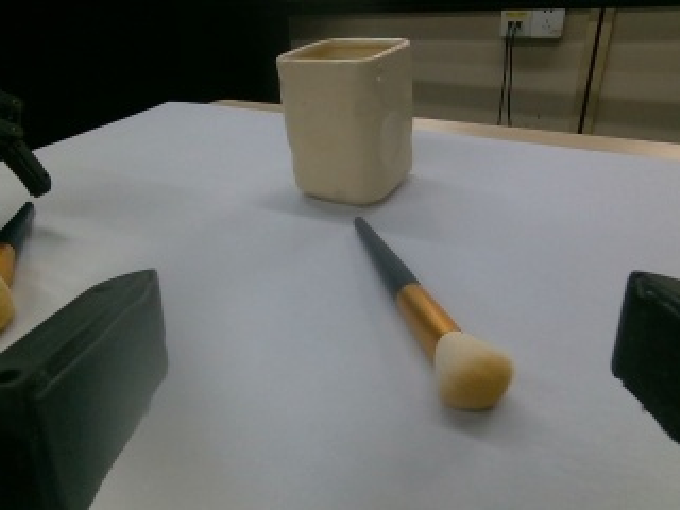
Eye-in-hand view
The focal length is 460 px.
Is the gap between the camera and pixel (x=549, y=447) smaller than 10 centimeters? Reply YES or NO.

NO.

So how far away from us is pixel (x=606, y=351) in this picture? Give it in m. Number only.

0.214

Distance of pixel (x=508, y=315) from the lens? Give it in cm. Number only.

24.2

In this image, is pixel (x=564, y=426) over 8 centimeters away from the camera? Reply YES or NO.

YES.

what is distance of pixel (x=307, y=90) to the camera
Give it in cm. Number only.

32.0

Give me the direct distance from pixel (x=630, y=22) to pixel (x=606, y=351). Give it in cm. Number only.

136.2

